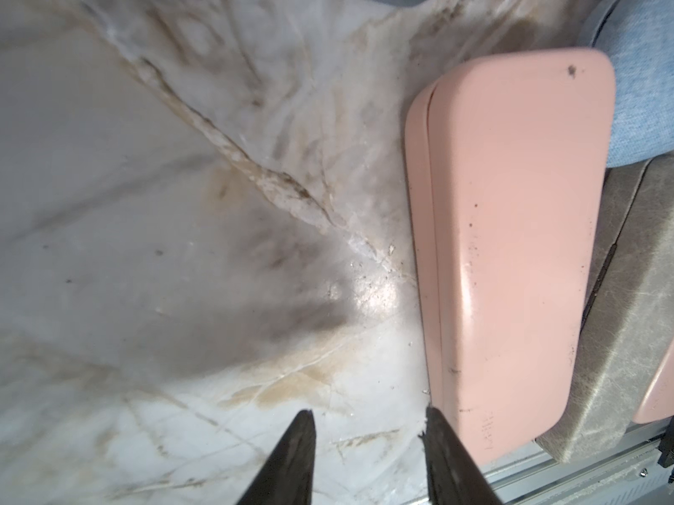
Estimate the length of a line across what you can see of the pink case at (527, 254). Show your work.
Physical size ≈ 7.4 cm
Edge pixels: (414, 238), (589, 264)
Size in pixels = √((589 - 414)² + (264 - 238)²) = 177 px
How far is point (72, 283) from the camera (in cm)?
8.3
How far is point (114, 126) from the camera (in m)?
0.076
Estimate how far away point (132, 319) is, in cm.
9.1
